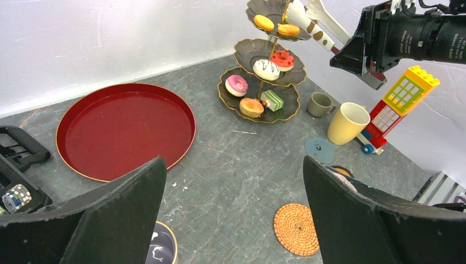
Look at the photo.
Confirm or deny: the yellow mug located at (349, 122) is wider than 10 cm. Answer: No
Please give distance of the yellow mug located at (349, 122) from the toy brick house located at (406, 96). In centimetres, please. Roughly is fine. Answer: 14
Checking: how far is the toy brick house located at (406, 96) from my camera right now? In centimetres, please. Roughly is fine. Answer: 55
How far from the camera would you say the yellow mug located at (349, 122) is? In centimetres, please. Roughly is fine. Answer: 59
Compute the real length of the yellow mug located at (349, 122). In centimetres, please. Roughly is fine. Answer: 12
